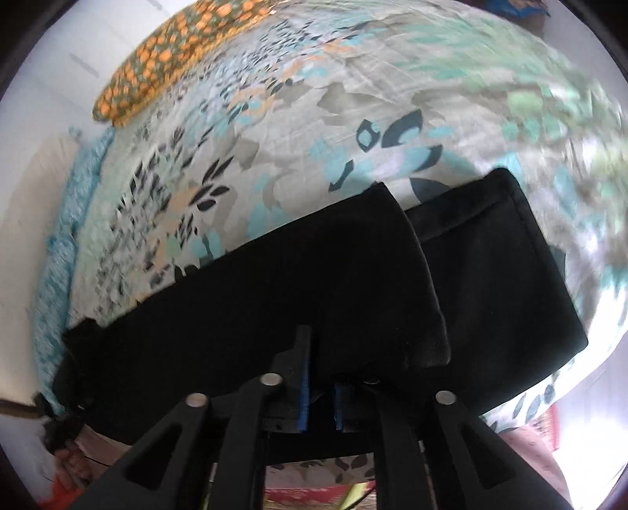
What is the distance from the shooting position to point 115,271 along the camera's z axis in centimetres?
36.0

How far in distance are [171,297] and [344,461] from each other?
8.87 inches

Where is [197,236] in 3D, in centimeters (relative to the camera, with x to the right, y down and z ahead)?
(-13.3, -3.7, 24.2)

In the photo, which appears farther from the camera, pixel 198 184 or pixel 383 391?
pixel 198 184

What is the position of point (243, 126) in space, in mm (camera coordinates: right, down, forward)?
(-101, -193, 274)

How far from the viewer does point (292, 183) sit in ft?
0.661

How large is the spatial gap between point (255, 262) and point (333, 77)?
0.828ft

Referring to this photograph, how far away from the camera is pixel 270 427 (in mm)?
64

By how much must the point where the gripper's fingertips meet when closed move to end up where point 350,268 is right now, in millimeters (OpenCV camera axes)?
(19, -37, 15)

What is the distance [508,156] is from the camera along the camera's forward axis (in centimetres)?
12.7

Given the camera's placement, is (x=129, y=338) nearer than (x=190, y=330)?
No

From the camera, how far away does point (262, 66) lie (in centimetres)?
31.7

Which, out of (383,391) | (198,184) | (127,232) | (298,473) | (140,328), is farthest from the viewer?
(127,232)

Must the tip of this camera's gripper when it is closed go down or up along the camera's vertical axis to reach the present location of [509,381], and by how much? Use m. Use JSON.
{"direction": "down", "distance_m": 0.027}

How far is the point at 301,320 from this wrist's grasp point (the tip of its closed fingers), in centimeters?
2.9

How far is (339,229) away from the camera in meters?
0.158

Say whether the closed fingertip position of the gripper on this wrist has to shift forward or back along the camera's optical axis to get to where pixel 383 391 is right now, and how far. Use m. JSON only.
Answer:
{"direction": "back", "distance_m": 0.056}

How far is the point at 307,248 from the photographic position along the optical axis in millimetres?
166

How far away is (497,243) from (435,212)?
0.147 ft

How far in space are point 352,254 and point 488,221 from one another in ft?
0.295

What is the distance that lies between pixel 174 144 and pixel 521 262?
53.1 cm

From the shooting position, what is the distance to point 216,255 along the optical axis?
21.7cm

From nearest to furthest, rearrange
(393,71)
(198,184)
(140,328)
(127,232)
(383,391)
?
(383,391)
(393,71)
(140,328)
(198,184)
(127,232)

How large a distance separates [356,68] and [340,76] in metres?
0.025

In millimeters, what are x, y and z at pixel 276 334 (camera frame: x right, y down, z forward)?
(-29, 45, 162)

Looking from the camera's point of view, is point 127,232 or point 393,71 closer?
point 393,71

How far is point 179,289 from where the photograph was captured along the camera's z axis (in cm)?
22.1
